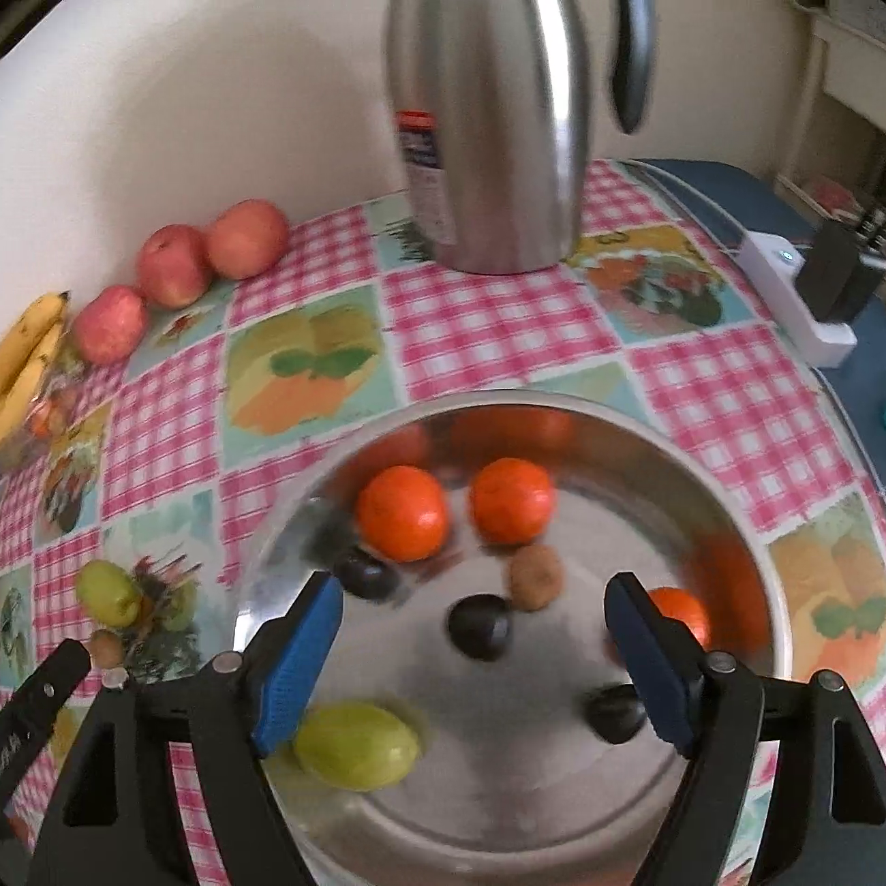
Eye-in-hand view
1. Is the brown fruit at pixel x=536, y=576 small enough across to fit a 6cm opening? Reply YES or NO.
YES
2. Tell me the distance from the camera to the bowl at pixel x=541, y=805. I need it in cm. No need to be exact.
14cm
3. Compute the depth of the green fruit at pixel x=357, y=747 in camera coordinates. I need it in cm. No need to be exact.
13cm
